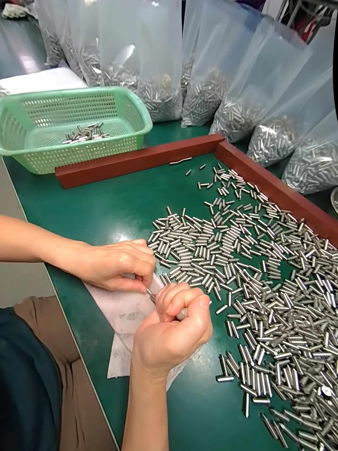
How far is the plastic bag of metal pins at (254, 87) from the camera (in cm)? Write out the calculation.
Edge pixels: (290, 28), (232, 142)
Physical span ≈ 30.1 cm
Span in the image = √((290 − 232)² + (142 − 28)²) = 128 px
Focal length ≈ 160 px
Depth = focal length × physical span ÷ span in the image = 160 × 30.1 ÷ 128 = 37.6 cm
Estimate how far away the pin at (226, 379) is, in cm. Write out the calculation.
Edge pixels: (216, 379), (234, 378)
Physical span ≈ 2.3 cm
Span in the image = √((234 − 216)² + (379 − 378)²) = 18 px
Depth = focal length × physical span ÷ span in the image = 160 × 2.3 ÷ 18 = 20.4 cm
